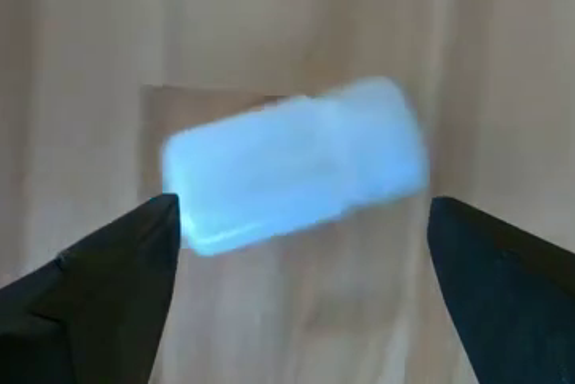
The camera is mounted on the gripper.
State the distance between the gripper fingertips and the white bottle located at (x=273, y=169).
Approximately 3.6 centimeters.
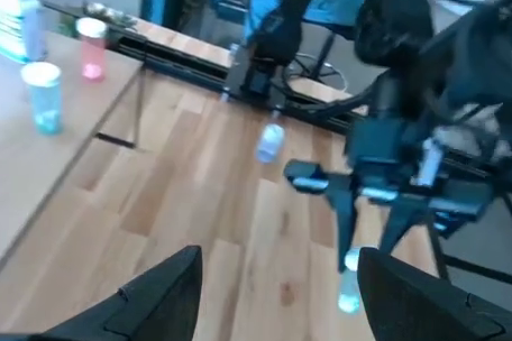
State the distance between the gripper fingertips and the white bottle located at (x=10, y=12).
Approximately 40.3 centimeters.
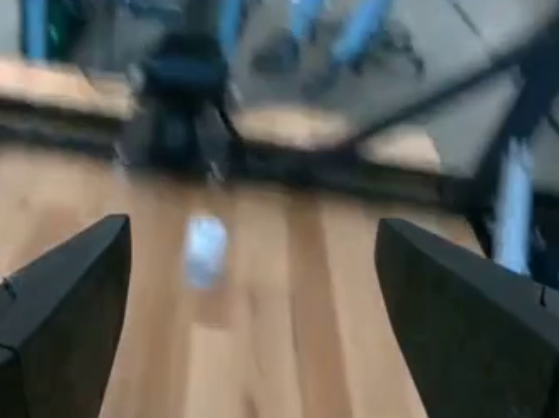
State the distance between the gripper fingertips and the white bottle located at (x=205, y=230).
Approximately 35.9 centimeters.
